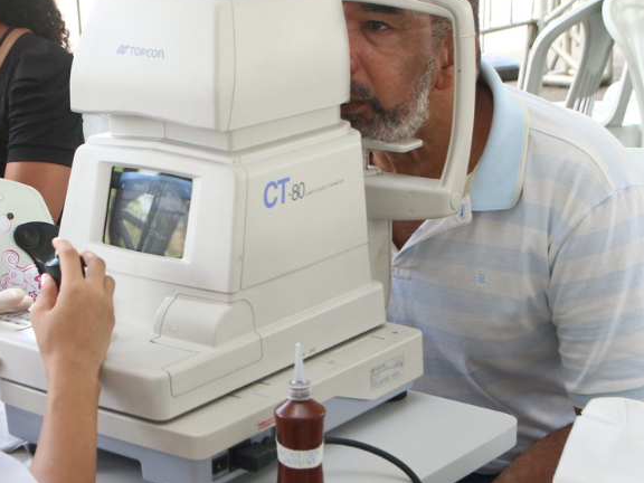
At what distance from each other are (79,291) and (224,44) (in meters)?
0.32

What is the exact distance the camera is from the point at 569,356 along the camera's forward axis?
63.2 inches

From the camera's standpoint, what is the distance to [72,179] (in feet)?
4.43

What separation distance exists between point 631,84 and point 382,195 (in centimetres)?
296

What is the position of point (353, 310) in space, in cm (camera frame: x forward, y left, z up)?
(139, -4, -9)

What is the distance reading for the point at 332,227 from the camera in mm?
1334

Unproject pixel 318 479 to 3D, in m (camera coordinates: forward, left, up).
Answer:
(1.17, 0.00, -0.26)

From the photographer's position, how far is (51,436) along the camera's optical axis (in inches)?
43.9

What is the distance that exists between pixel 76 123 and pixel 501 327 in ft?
4.21

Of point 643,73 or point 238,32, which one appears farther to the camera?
point 643,73

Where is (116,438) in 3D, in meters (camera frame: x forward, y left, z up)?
(1.22, 0.23, -0.23)

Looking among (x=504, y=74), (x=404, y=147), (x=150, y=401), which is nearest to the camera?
(x=150, y=401)

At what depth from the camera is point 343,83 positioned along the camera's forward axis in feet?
4.37

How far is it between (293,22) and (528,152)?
0.51m

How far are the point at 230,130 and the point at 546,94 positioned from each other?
5.95 meters

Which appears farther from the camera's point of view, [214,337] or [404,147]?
[404,147]

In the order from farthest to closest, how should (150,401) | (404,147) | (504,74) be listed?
(504,74) > (404,147) > (150,401)

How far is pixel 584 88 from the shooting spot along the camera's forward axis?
13.5 ft

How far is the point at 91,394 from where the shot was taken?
1.16 m

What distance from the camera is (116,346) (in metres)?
1.24

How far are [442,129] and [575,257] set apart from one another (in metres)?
0.32

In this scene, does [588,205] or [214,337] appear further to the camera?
[588,205]

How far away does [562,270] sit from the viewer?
1579 millimetres
